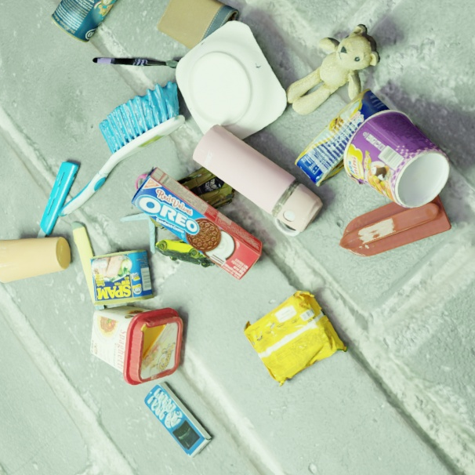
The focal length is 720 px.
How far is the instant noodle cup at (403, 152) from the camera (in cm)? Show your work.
Opposite edges: (355, 131), (440, 192)
True size parallel to the image plane ≈ 13.6 cm
Size in pixels = √((440 - 355)² + (192 - 131)²) = 105 px
Distance = focal length · true size / size in pixels = 720 · 13.6 / 105 = 93.3 cm
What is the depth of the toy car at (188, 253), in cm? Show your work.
Opposite edges: (155, 247), (210, 260)
True size parallel to the image plane ≈ 9.0 cm
Size in pixels = √((210 - 155)² + (260 - 247)²) = 57 px
Distance = focal length · true size / size in pixels = 720 · 9.0 / 57 = 113.7 cm
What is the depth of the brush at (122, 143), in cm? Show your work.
Opposite edges: (59, 214), (183, 115)
True size parallel to the image plane ≈ 26.6 cm
Size in pixels = √((183 - 59)² + (214 - 115)²) = 159 px
Distance = focal length · true size / size in pixels = 720 · 26.6 / 159 = 120.5 cm
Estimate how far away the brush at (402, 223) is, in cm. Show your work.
Opposite edges: (339, 243), (444, 208)
True size parallel to the image plane ≈ 15.0 cm
Size in pixels = √((444 - 339)² + (243 - 208)²) = 111 px
Distance = focal length · true size / size in pixels = 720 · 15.0 / 111 = 97.3 cm
